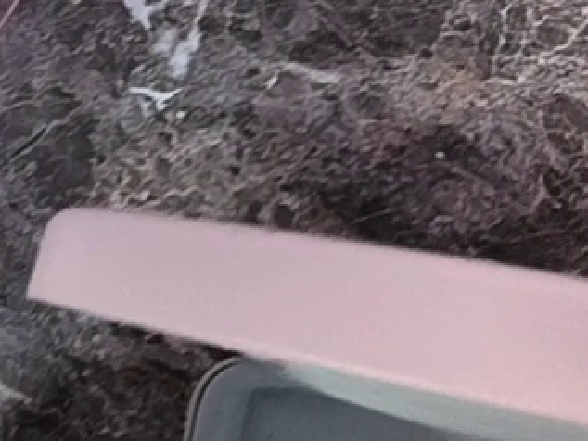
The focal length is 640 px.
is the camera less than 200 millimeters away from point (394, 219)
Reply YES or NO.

YES.

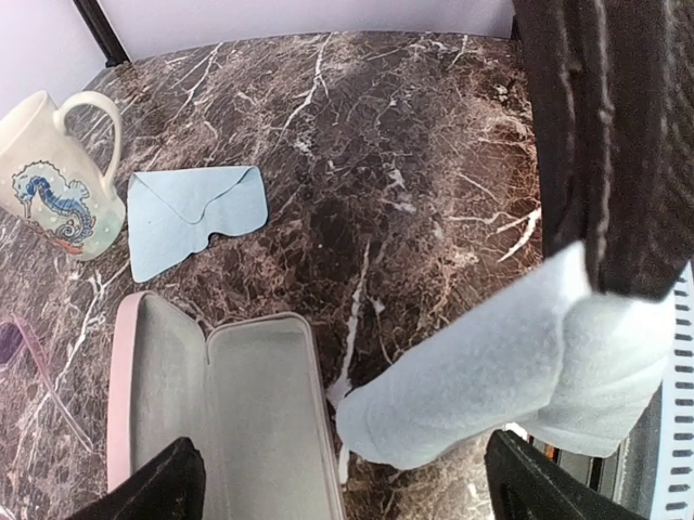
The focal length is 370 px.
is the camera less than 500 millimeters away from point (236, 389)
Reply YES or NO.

YES.

